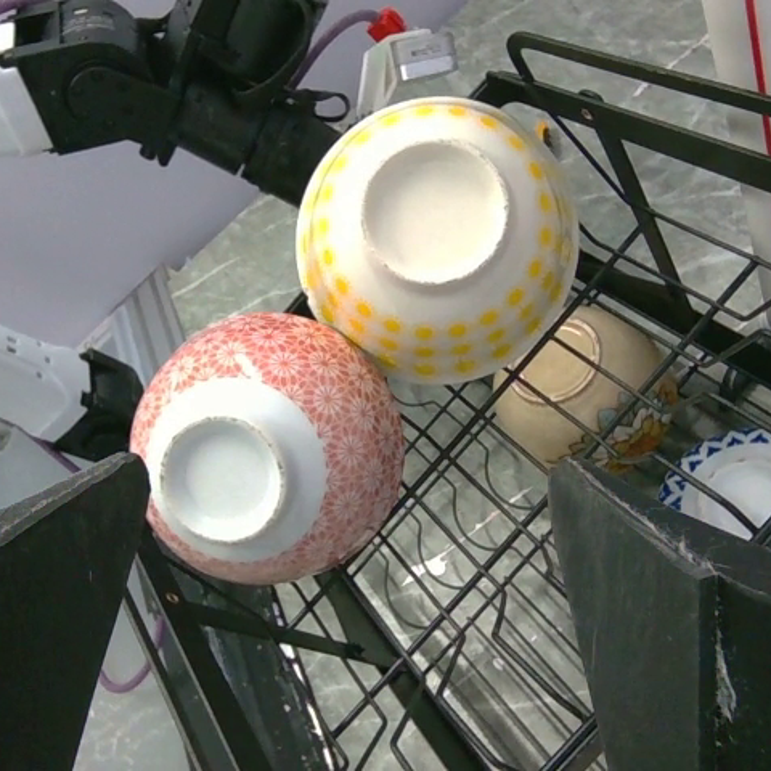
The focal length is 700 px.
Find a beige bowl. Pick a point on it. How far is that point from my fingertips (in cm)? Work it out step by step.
Where the fingertips would meet: at (347, 470), depth ≈ 14.9 cm
Beige bowl: at (575, 386), depth ≈ 40.1 cm
Ahead = object depth - fingertip depth = 40.1 - 14.9 = 25.2 cm
Right of the fingertips ≈ 12.2 cm
Down from the fingertips ≈ -1.6 cm
Total distance = sqrt(ahead^2 + right^2 + down^2) = sqrt(25.2^2 + 12.2^2 + (-1.6)^2) = 28.0 cm
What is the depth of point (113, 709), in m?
0.60
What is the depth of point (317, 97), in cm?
44.0
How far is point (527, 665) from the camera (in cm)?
43.0
